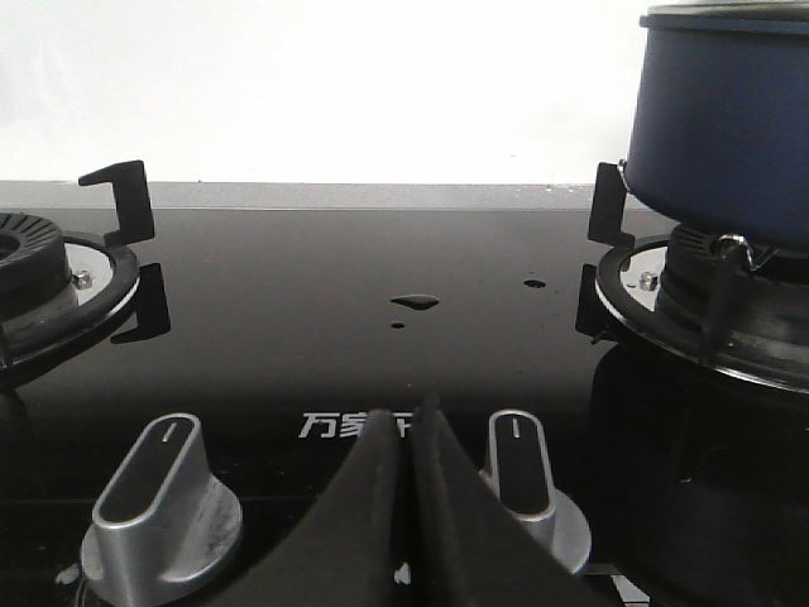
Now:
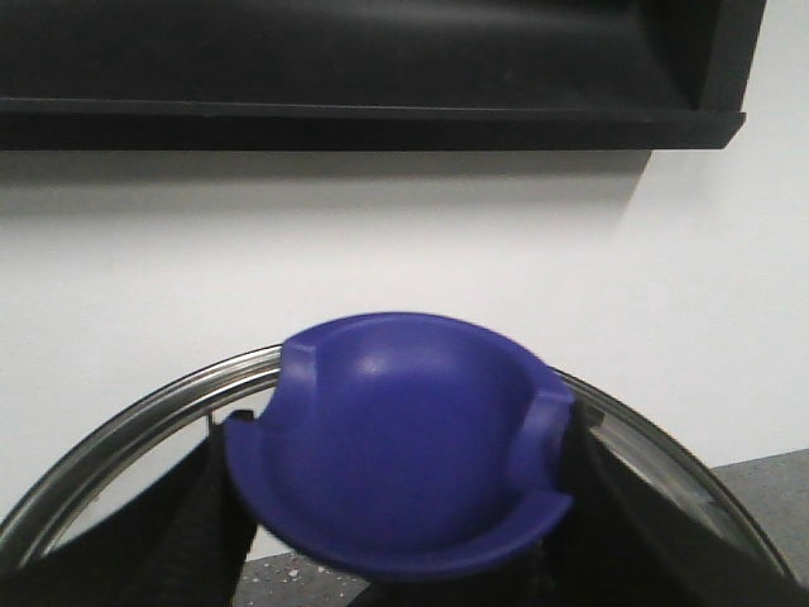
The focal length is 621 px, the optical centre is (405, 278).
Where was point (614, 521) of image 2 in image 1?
on the gripper
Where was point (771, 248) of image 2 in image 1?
out of view
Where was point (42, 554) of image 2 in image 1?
on the gripper
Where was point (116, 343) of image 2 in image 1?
out of view
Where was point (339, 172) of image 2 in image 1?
out of view
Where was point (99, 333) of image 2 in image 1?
out of view
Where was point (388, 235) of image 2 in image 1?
out of view
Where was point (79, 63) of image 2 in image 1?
out of view
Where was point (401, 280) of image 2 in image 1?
out of view
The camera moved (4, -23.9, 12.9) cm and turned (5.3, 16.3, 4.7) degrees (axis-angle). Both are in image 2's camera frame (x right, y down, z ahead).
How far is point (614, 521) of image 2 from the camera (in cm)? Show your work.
In image 1: it moves with the camera, so can't triangulate
Depth: about 9.7 cm
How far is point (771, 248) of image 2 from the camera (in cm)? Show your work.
In image 1: out of view, so can't triangulate
Depth: about 49.9 cm
